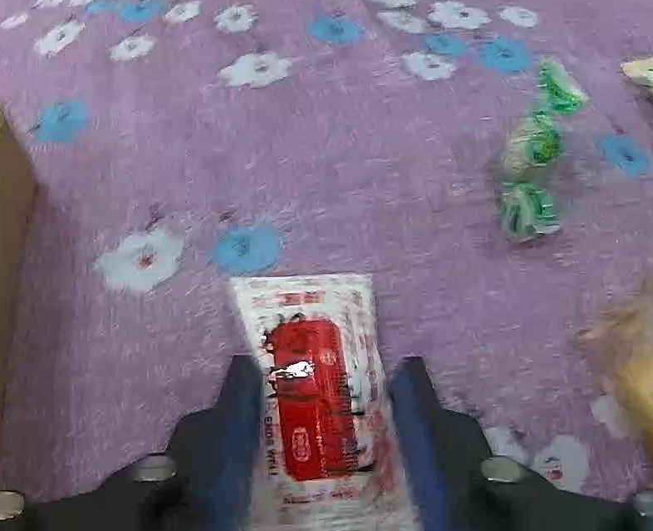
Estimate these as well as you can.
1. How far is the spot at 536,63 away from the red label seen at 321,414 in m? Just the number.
0.177
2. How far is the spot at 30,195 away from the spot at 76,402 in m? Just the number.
0.079
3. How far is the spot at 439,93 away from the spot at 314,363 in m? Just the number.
0.121
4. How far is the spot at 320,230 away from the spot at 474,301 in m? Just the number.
0.050
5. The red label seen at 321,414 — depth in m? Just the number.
0.114
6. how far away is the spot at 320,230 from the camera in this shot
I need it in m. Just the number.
0.154
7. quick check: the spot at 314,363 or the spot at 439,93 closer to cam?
spot at 314,363
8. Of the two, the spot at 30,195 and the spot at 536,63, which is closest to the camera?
spot at 30,195
